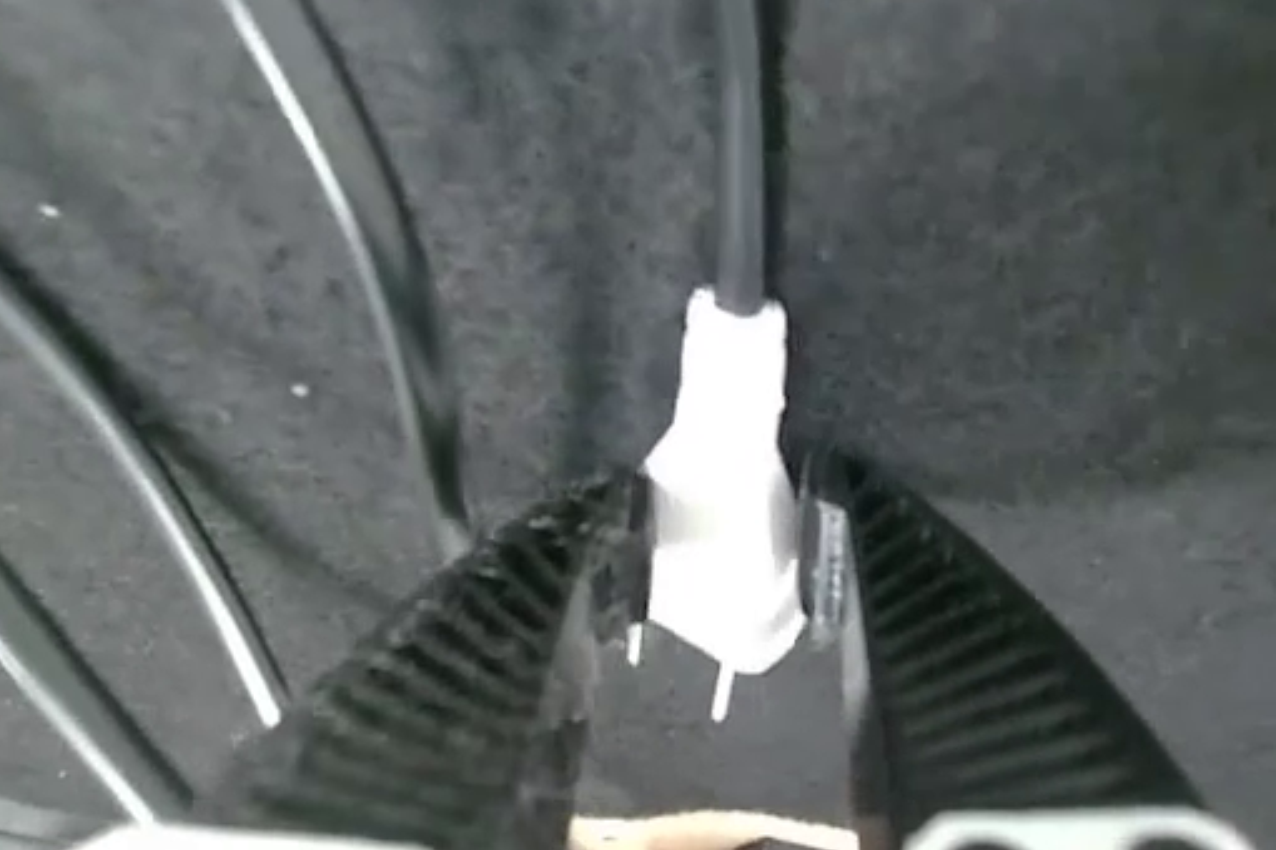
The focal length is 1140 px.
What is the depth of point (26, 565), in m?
0.15
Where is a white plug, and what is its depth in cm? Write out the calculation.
Location: (723, 582)
Edge pixels: (656, 507), (794, 498)
Span in the image = √((794 − 656)² + (507 − 498)²) = 138 px
Physical span ≈ 1.5 cm
Depth = focal length × physical span ÷ span in the image = 1140 × 1.5 ÷ 138 = 12.4 cm
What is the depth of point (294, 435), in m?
0.13
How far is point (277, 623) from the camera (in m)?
0.15
